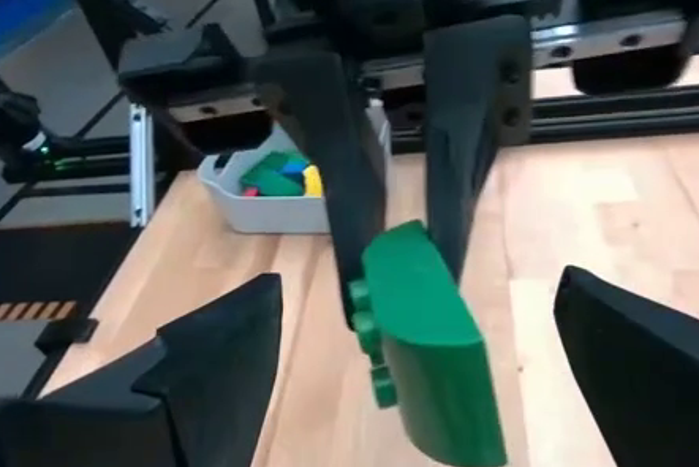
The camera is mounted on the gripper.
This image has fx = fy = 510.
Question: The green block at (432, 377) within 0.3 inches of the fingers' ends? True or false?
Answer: False

